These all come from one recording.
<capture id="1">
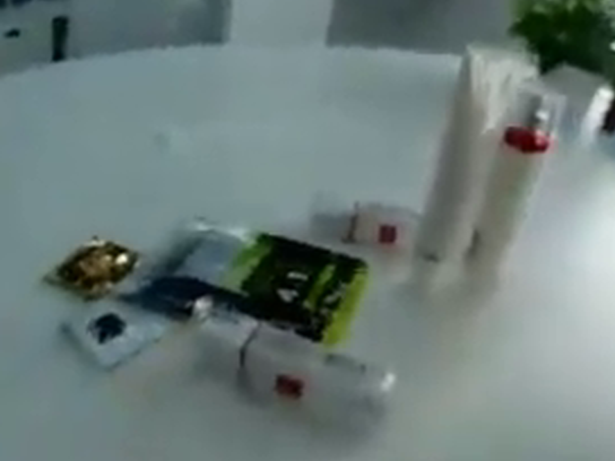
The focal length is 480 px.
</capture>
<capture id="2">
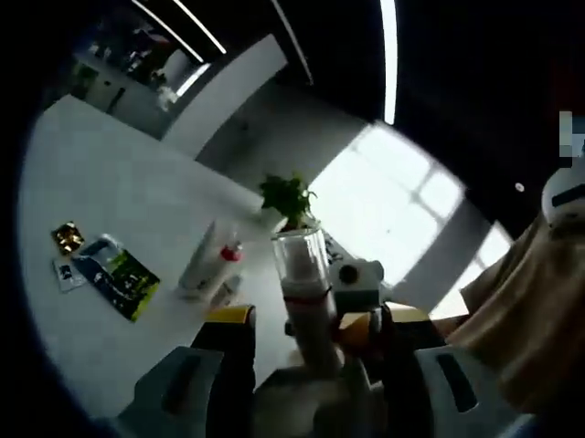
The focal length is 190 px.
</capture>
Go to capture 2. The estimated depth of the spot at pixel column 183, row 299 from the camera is 28.6 cm.
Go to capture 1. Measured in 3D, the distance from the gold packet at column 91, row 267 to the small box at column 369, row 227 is 22.7 cm.
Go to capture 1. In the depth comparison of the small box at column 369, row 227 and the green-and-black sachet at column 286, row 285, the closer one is the green-and-black sachet.
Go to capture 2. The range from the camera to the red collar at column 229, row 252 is 31.9 cm.
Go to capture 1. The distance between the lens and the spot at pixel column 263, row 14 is 268.9 cm.
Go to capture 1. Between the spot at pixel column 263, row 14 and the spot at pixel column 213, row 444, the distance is 284.5 cm.
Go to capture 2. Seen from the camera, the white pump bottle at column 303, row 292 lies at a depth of 11.2 cm.
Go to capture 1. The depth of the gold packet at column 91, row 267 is 34.2 cm.
